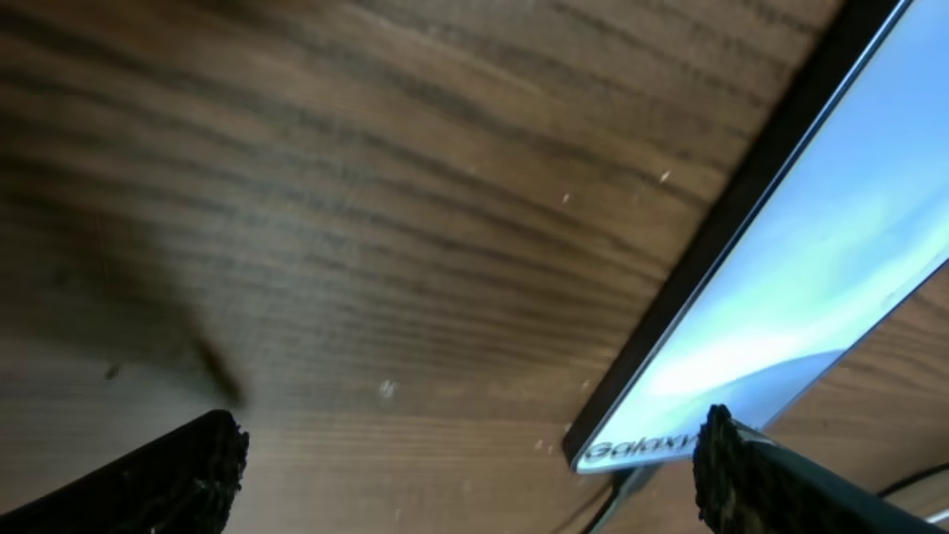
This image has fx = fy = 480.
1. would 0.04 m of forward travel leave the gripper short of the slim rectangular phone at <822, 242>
nope
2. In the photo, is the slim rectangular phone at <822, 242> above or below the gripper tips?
above
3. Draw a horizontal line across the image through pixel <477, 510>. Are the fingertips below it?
nope
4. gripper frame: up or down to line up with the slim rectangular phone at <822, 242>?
up
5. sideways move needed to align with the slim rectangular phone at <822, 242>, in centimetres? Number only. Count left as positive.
-7.8
